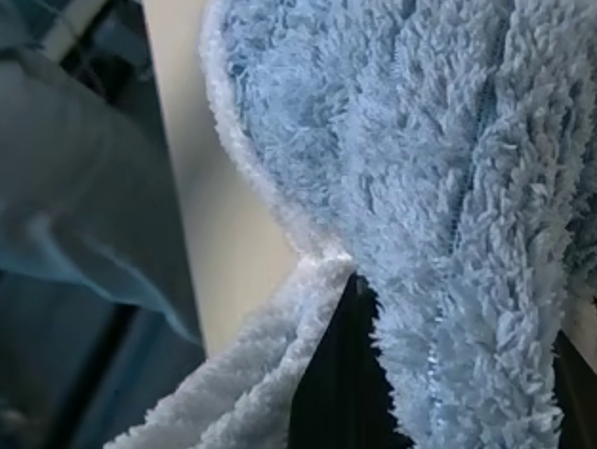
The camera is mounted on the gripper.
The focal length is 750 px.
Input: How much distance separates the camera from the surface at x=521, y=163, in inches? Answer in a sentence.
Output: From where the picture was taken, the surface at x=521, y=163 is about 4.1 inches away.
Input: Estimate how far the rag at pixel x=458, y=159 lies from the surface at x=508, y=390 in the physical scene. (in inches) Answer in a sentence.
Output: The distance from the surface at x=508, y=390 to the rag at pixel x=458, y=159 is 1.3 inches.
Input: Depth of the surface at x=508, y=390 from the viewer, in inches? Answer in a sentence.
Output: The surface at x=508, y=390 lies at roughly 3.6 inches from the camera.
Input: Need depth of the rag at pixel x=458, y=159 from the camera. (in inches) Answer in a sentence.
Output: The depth at the rag at pixel x=458, y=159 is 4.2 inches.
